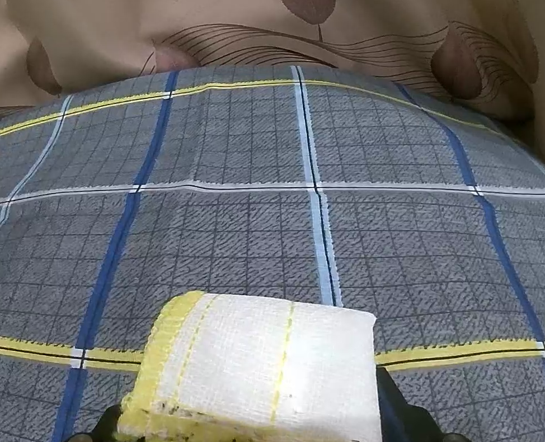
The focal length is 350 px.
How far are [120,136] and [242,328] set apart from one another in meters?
0.204

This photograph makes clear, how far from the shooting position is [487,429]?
0.299ft

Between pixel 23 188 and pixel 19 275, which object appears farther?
pixel 23 188

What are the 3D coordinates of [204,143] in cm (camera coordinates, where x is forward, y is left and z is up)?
(22.4, 4.5, 5.3)

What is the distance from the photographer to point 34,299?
13.4 cm

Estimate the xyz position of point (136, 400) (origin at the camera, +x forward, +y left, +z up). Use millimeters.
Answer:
(73, 35, -44)

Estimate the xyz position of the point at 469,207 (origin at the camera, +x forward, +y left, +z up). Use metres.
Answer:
(0.181, -0.116, 0.013)

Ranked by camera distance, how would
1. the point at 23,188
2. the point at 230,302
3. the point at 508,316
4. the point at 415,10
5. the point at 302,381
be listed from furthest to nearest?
the point at 415,10
the point at 23,188
the point at 508,316
the point at 230,302
the point at 302,381

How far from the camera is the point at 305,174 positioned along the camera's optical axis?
0.663 ft

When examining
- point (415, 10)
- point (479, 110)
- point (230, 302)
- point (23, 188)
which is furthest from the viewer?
point (479, 110)

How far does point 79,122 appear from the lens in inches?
10.06

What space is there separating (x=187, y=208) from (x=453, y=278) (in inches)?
5.46

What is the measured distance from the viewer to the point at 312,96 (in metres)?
0.247

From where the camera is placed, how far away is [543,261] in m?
0.153

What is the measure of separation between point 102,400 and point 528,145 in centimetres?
40.7

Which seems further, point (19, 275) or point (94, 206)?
point (94, 206)

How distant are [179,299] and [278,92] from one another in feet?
0.643

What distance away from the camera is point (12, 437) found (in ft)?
0.275

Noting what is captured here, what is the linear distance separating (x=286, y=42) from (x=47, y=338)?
11.88 inches

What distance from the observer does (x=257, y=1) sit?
0.269m

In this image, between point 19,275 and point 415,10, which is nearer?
point 19,275

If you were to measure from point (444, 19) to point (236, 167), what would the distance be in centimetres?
25.0

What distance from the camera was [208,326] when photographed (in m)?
0.096
